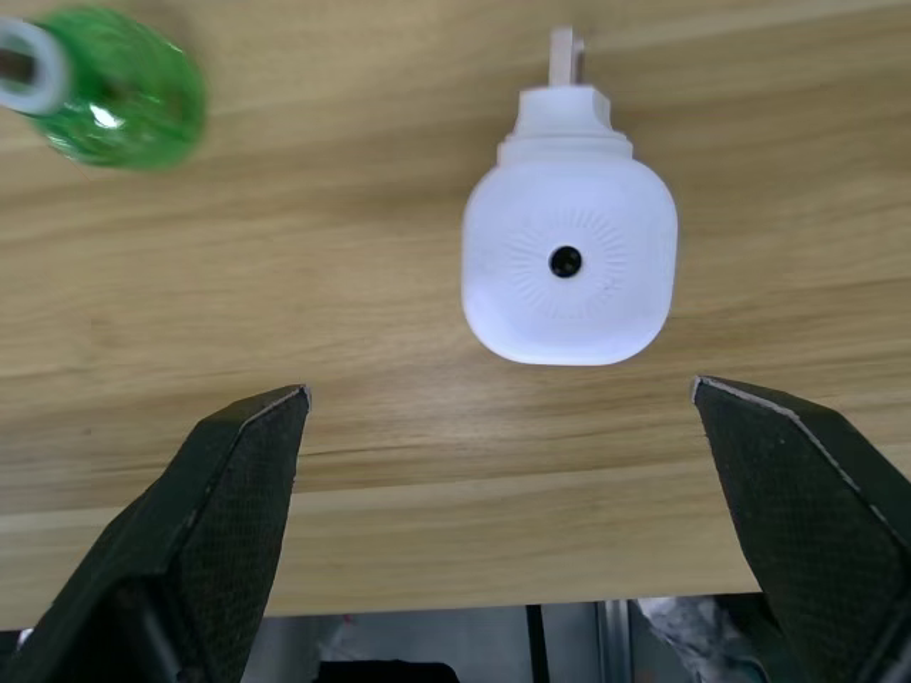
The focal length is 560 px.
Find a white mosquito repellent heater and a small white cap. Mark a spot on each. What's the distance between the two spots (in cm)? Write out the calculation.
White mosquito repellent heater: pixel (571, 224), depth: about 12.2 cm
Small white cap: pixel (39, 98), depth: about 13.3 cm
Difference in the image plane: about 13.1 cm
Depth difference = 13.3 - 12.2 = 1.1 cm
Total distance = sqrt(difference in the image plane^2 + depth difference^2) = sqrt(13.1^2 + 1.1^2) = 13.1 cm
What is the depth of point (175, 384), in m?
0.20
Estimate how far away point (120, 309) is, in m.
0.19
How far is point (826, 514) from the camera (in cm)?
6.7
